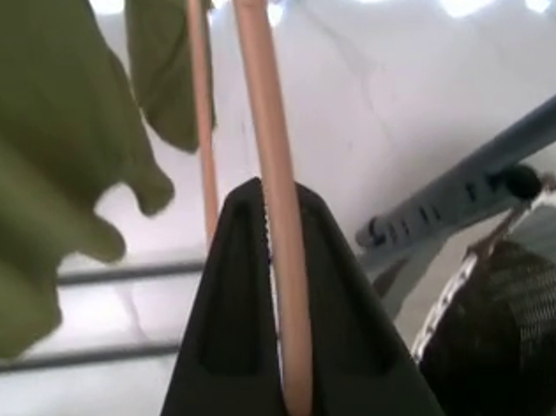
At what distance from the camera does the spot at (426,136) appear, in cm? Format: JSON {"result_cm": 125.9}
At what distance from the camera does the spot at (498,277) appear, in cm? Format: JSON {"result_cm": 111.6}
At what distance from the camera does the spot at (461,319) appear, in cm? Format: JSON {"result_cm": 111.7}
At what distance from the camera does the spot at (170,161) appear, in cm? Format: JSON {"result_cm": 111.3}
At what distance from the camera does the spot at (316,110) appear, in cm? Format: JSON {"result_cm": 122.0}
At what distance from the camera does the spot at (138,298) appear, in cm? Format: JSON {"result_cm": 104.9}
